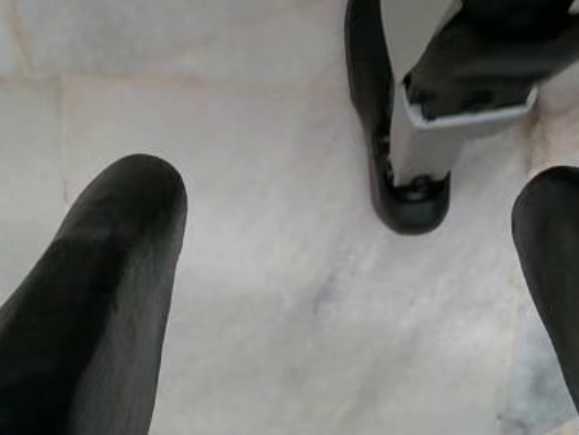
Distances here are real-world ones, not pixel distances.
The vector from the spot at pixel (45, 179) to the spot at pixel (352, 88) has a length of 26.2 cm.
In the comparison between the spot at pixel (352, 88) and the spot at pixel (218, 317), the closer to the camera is the spot at pixel (352, 88).
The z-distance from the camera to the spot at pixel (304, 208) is 51.7 cm.
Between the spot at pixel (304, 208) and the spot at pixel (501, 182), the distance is 16.2 cm.
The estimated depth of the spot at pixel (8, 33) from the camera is 47.9 cm.
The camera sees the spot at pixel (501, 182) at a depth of 50.0 cm.
